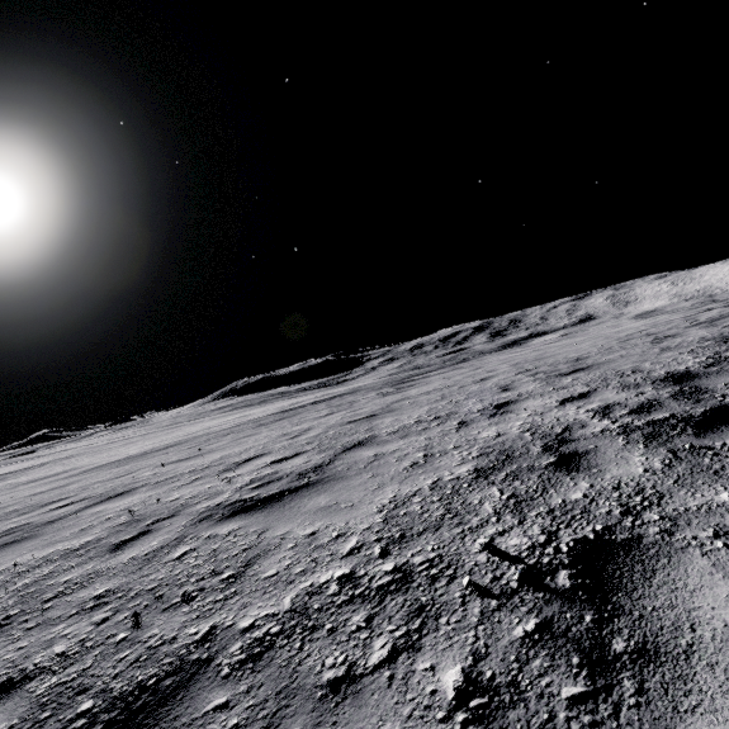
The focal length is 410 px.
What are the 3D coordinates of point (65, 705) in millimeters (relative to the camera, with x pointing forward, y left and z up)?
(1947, 1394, -1598)

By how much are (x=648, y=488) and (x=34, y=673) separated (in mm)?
3625

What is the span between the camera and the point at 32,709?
6.51 ft

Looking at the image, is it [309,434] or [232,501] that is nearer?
[232,501]

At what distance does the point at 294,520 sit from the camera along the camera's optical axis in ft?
11.3

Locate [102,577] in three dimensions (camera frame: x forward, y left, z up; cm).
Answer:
(335, 211, -173)

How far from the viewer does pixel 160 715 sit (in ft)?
5.64

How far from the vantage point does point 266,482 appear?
4925 mm

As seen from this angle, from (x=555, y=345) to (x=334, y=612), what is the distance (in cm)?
1576

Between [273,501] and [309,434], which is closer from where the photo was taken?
[273,501]

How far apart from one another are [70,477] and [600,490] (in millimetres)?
14551

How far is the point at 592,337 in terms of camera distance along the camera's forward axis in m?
14.7

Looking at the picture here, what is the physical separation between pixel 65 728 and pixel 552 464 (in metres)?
3.16

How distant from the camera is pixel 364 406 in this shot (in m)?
10.6

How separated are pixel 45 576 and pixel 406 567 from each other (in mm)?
3489

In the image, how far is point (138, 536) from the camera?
4.11 metres

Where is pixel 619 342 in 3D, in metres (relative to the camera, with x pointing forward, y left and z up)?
(10.15, -6.50, 0.52)

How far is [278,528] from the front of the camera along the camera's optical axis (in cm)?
337

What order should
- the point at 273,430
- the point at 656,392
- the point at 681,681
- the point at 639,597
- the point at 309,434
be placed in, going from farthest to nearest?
1. the point at 273,430
2. the point at 309,434
3. the point at 656,392
4. the point at 639,597
5. the point at 681,681

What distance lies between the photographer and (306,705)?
1.56 m

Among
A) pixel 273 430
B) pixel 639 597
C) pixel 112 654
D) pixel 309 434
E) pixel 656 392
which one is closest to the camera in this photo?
pixel 639 597

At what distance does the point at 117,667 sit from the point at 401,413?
5.74m

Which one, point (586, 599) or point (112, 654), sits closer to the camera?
point (586, 599)
